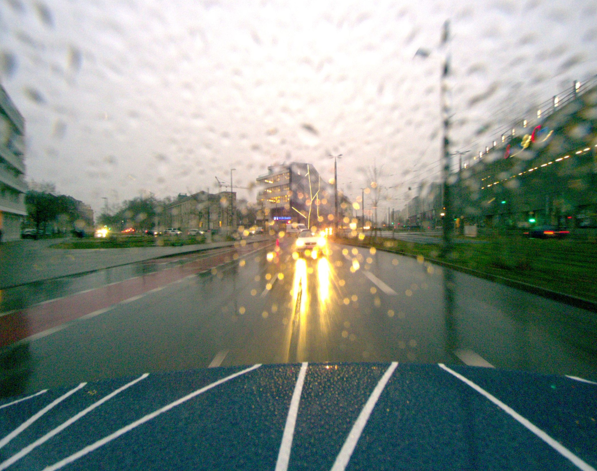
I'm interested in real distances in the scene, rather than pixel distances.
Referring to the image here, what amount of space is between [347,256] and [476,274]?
7.21 metres

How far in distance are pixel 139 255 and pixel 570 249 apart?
26917mm

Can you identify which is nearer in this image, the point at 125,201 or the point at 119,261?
the point at 119,261

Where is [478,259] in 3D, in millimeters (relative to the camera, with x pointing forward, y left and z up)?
(11804, -8212, -1063)

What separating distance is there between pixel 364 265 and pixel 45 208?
6928 centimetres

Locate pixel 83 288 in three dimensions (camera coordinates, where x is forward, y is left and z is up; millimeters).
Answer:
(8638, 6749, -1648)

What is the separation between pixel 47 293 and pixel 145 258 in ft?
27.1

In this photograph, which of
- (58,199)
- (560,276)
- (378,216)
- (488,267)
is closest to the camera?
(560,276)

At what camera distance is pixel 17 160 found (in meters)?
34.5

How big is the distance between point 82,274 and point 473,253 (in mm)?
19114

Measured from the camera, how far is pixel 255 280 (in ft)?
29.0

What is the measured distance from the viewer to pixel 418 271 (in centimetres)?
924

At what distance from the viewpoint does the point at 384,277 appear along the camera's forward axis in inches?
327

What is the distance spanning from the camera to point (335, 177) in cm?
3996

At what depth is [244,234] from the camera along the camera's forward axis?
117 ft

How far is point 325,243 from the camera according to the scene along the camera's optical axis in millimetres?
16575

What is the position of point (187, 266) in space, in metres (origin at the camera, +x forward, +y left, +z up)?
(12.93, 5.26, -1.47)

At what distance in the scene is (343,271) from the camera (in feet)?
31.8

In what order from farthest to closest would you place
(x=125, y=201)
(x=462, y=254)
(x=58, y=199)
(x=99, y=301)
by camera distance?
(x=58, y=199), (x=125, y=201), (x=462, y=254), (x=99, y=301)

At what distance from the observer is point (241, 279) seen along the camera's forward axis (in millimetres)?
9180

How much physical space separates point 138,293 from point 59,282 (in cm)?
456

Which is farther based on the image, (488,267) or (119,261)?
(119,261)

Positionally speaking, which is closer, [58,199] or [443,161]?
[443,161]
